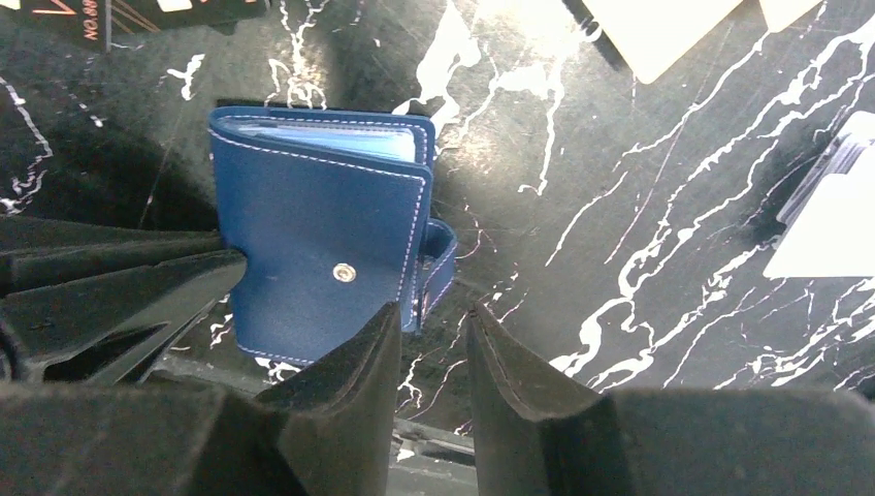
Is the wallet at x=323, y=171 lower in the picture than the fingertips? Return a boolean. False
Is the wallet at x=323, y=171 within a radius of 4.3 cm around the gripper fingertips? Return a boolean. False
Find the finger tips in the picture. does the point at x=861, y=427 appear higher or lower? Lower
